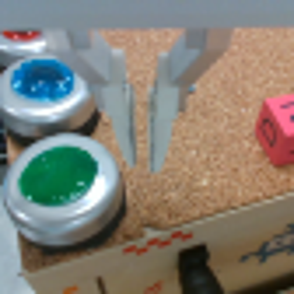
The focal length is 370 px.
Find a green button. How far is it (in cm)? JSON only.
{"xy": [61, 176], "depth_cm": 20.5}
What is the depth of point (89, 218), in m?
0.201
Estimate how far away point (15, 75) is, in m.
0.252
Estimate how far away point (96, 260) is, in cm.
23.1
